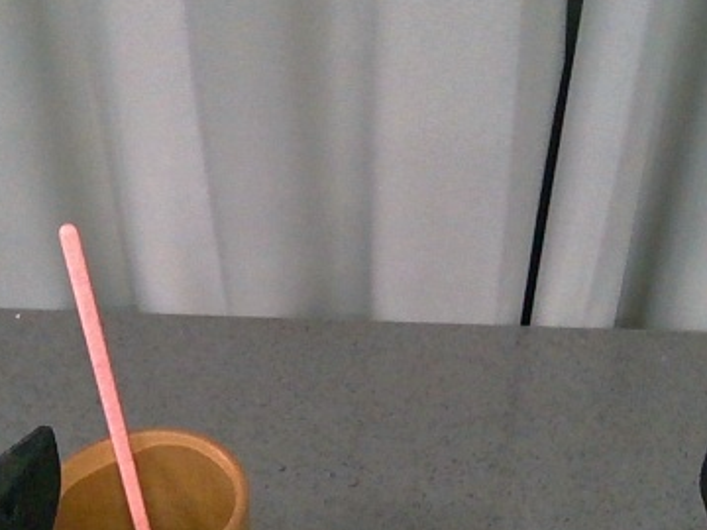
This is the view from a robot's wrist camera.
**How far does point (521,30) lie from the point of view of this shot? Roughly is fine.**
Somewhere near 51 cm.

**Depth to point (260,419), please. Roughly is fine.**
Roughly 52 cm.

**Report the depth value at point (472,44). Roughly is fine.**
Its depth is about 51 cm.

